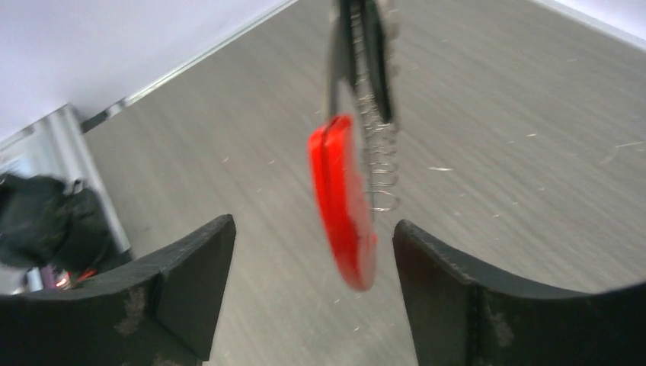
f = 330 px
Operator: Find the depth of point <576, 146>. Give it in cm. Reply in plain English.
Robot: I'd estimate 39.4 centimeters.
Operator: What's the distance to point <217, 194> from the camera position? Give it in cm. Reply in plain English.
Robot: 44.5 centimeters or so.
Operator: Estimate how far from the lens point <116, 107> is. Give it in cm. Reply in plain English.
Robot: That's 58.8 centimeters.
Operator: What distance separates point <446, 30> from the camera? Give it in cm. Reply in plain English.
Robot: Estimated at 51.9 centimeters.
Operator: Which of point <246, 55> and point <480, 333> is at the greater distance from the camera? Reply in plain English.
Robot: Point <246, 55> is farther.
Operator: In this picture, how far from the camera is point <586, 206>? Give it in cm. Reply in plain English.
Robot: Its depth is about 36.0 centimeters.
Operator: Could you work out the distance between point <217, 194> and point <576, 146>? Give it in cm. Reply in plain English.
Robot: It's about 45.5 centimeters.
